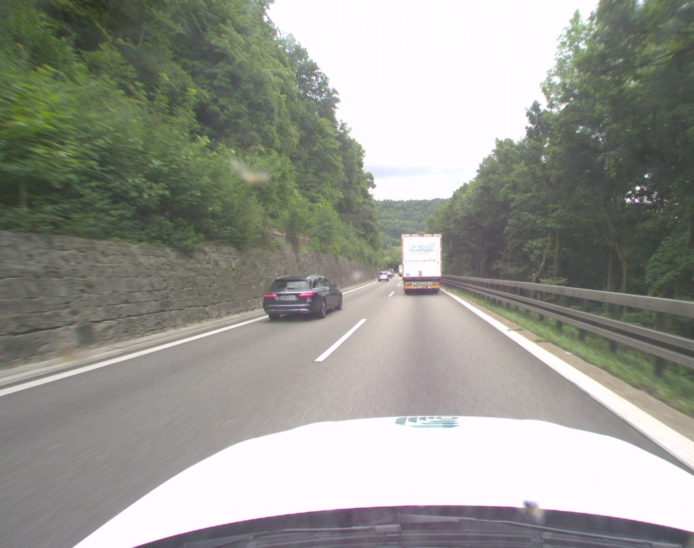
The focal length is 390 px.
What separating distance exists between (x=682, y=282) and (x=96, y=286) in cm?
1568

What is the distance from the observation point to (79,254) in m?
9.58

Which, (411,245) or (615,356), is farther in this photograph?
(411,245)

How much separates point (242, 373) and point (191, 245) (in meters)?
7.62

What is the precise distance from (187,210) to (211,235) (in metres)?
2.38

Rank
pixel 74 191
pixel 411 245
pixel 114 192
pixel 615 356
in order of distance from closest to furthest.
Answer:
pixel 615 356
pixel 74 191
pixel 114 192
pixel 411 245

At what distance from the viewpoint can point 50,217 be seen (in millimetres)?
9409

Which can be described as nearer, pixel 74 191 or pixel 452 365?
pixel 452 365

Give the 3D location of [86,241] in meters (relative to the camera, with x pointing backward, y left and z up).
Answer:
(-9.95, 5.60, 0.73)

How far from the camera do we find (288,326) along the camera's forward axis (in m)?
12.3

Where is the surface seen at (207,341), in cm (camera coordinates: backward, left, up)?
(-1026, 321, -161)

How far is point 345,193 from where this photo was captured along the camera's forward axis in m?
65.7

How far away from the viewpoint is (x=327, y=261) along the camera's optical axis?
33.1 meters

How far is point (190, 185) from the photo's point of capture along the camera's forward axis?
42.7ft

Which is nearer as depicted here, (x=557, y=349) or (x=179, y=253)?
(x=557, y=349)

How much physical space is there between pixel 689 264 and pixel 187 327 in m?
14.5

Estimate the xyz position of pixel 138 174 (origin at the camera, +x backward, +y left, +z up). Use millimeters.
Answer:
(-11836, 5463, 2663)

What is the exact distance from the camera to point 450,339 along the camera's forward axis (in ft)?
28.2

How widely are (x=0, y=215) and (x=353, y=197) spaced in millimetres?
60642

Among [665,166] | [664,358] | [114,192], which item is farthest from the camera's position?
[665,166]

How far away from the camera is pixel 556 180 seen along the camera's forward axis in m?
16.6

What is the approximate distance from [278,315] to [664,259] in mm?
11821

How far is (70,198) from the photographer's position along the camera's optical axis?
10.1 meters
